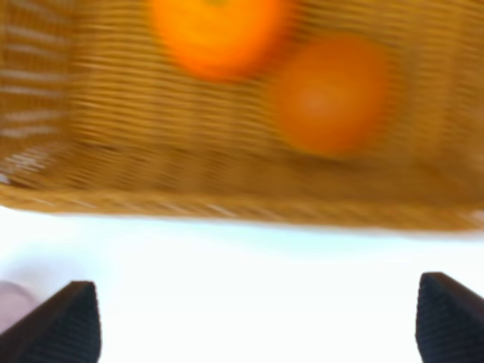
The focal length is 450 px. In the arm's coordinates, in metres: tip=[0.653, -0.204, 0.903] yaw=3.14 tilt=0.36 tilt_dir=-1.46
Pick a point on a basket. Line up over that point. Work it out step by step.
Basket: at (110, 131)
Going straight down, the gripper lands at: (259, 220)
Error right in the picture ~ -0.096 m
Error up in the picture ~ 0.059 m
Picture right, in the arm's axes = (cos(yaw), sin(yaw)) = (cos(3.14), sin(3.14)) = (-1.000, 0.002)
Picture up, in the arm's axes = (-sin(yaw), cos(yaw)) = (-0.002, -1.000)
Move = error right * picture right + error up * picture up = -0.096 * (-1.000, 0.002) + 0.059 * (-0.002, -1.000) = (0.096, -0.059) m
New position = tip + move = (0.653, -0.204) + (0.096, -0.059) = (0.749, -0.263) m
Length of the move = sqrt(0.096**2 + (-0.059)**2) = 0.113 m
Already lined up (within 0.02 m)? 0.113 >= 0.02, so no
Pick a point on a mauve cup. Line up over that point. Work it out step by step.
Mauve cup: at (17, 302)
Going straight down, the gripper lands at: (259, 220)
Error right in the picture ~ -0.159 m
Error up in the picture ~ -0.052 m
Picture right, in the arm's axes = (cos(yaw), sin(yaw)) = (cos(3.14), sin(3.14)) = (-1.000, 0.002)
Picture up, in the arm's axes = (-sin(yaw), cos(yaw)) = (-0.002, -1.000)
Move = error right * picture right + error up * picture up = -0.159 * (-1.000, 0.002) + (-0.052) * (-0.002, -1.000) = (0.159, 0.052) m
New position = tip + move = (0.653, -0.204) + (0.159, 0.052) = (0.812, -0.152) m
Length of the move = sqrt(0.159**2 + 0.052**2) = 0.167 m
Already lined up (within 0.02 m)? 0.167 >= 0.02, so no
